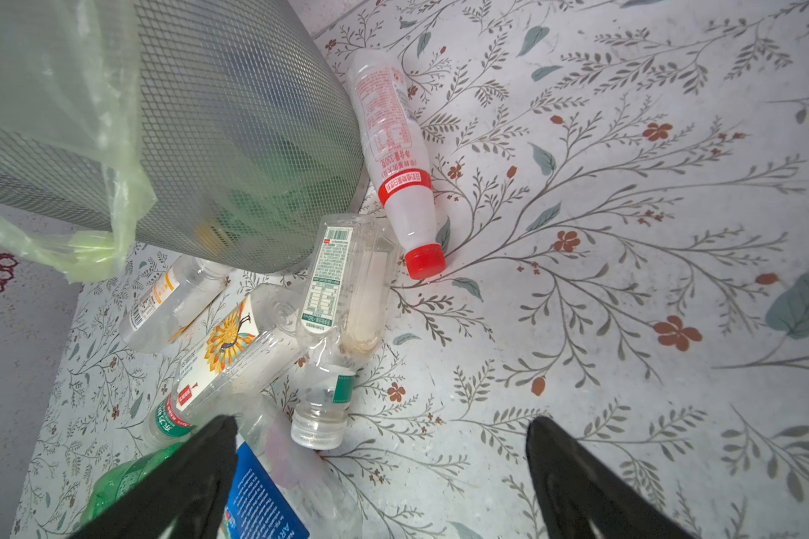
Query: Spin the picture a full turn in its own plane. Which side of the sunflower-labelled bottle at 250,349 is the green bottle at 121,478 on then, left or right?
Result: left
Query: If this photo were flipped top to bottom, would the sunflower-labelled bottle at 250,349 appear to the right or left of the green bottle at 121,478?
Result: right
